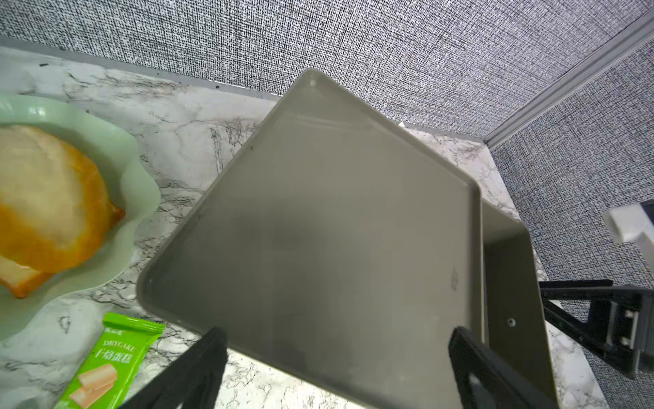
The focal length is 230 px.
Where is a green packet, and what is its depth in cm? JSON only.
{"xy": [98, 387], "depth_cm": 21.1}
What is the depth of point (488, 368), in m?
0.07
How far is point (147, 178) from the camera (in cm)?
25.1
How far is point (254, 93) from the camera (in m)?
0.44
